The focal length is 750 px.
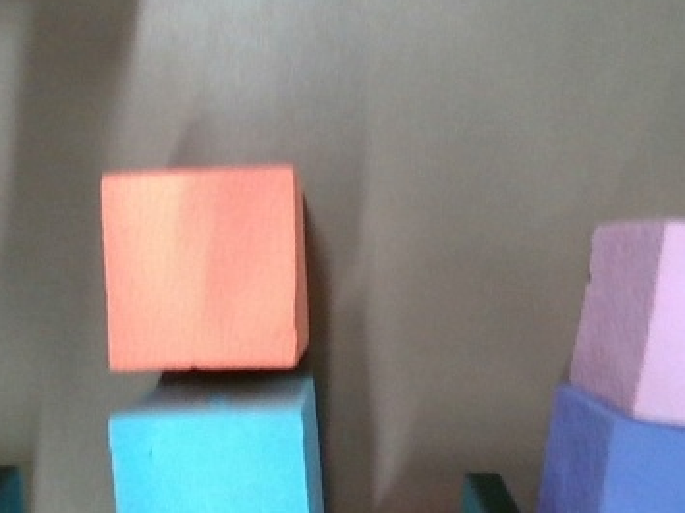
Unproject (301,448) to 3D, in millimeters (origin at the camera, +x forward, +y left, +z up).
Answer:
(226, 13, -58)

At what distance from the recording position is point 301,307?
0.24 metres

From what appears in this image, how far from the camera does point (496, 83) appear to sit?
287 mm

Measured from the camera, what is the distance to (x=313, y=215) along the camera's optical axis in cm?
28.7

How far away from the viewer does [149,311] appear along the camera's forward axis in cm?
22.4

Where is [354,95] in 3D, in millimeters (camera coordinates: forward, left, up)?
(287, -4, 62)

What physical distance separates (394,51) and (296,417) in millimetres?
145

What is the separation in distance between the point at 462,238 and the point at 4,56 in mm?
194

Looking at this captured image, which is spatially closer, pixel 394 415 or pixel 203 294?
pixel 203 294

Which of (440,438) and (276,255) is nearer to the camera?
(276,255)

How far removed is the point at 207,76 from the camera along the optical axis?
0.29m

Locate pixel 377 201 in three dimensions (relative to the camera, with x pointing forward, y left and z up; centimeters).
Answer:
(28.7, -1.3, 2.1)

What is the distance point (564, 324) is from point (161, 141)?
0.17 m

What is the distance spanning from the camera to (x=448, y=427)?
0.28m

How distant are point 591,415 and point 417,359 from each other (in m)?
0.07

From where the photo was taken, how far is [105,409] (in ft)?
0.94

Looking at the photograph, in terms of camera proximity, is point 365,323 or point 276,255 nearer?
point 276,255

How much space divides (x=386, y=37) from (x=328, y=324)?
0.11 m

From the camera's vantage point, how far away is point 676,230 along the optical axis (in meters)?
0.23

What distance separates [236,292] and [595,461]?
4.80 inches

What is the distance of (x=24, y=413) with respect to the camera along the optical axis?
0.29 metres
